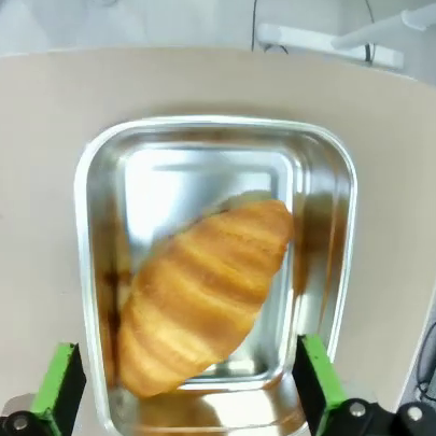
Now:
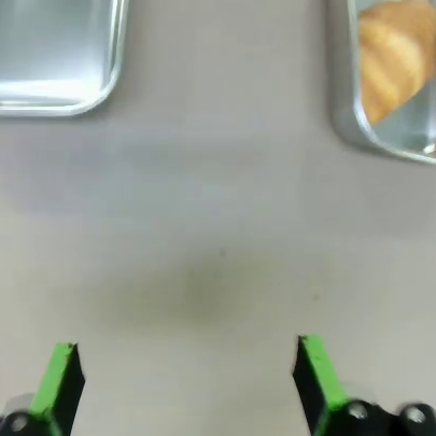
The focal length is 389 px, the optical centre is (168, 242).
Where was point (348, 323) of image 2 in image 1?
out of view
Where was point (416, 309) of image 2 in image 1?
out of view
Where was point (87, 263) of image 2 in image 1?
out of view
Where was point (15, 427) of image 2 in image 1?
on the gripper
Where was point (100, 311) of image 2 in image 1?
out of view
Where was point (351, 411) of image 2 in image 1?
on the gripper
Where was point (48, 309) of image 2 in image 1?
out of view
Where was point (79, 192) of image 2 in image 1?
out of view
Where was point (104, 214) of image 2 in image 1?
out of view
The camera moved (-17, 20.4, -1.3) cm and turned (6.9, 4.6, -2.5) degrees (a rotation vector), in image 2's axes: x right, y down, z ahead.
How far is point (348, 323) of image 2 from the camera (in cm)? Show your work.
Same point in image 1: out of view, so can't triangulate
Depth by eye ≈ 27.7 cm
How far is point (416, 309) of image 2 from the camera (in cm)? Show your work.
Same point in image 1: out of view, so can't triangulate
Depth by eye ≈ 28.0 cm
